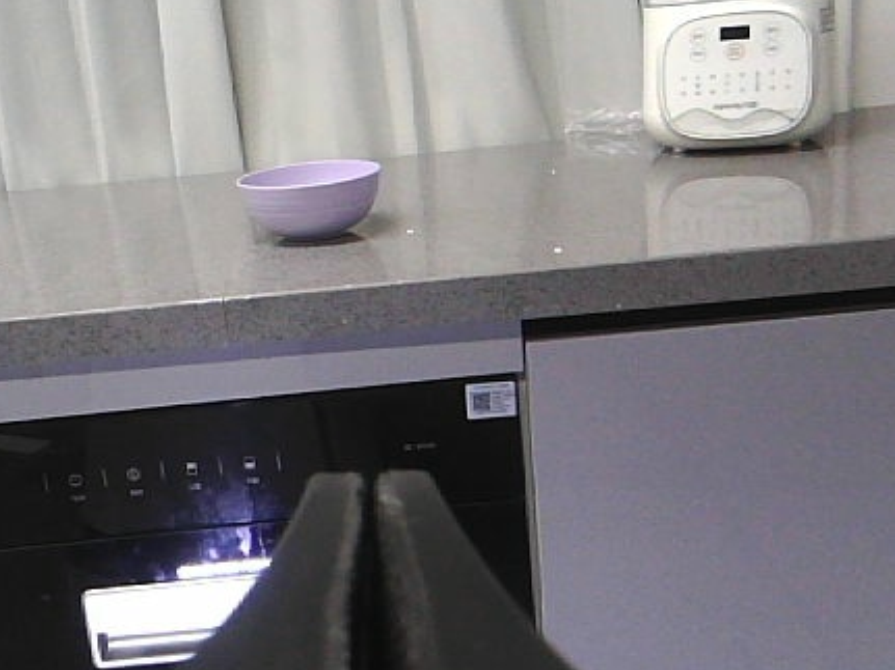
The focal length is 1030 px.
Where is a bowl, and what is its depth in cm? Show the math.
Position in the image: (308, 198)
Endpoints: (246, 210), (376, 194)
Apparent size = √((376 - 246)² + (210 - 194)²) = 131 px
Actual size ≈ 11.9 cm
Distance from the camera = focal length × actual size / apparent size = 1030 × 11.9 / 131 = 93.6 cm
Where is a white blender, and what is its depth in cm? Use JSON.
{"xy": [738, 13], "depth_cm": 110.9}
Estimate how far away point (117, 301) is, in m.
0.80
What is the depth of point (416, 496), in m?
0.11
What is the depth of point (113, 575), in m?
0.86
